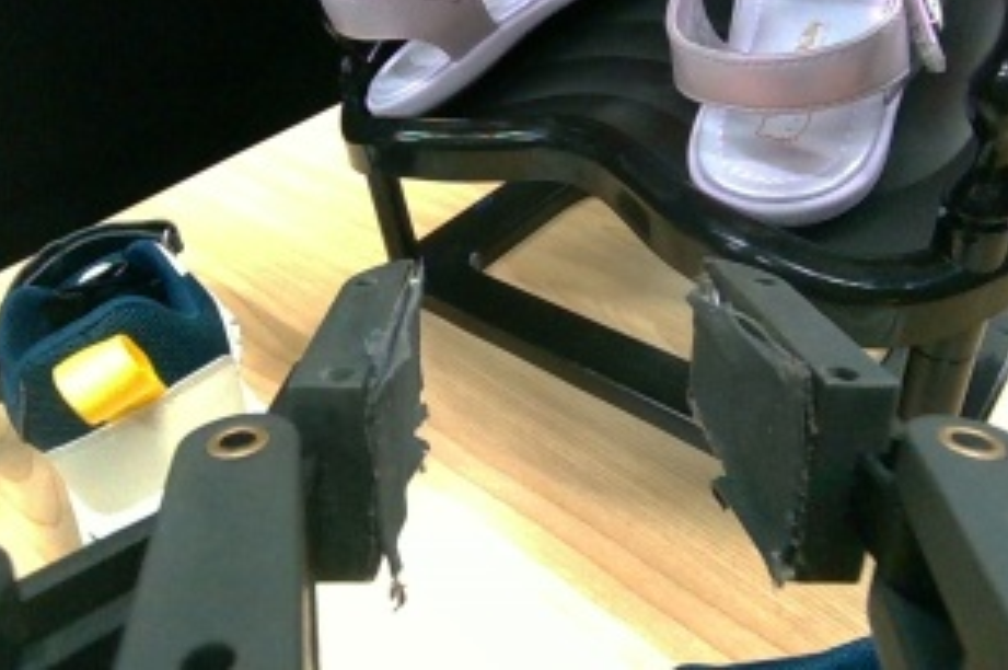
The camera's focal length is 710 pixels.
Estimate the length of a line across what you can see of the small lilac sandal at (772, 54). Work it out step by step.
Actual size ≈ 6.1 cm
Opposite edges: (674, 54), (940, 54)
Size in pixels = 940 − 674 = 266 px
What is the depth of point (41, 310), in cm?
24.0
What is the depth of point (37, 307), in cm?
24.0
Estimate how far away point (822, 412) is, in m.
0.074
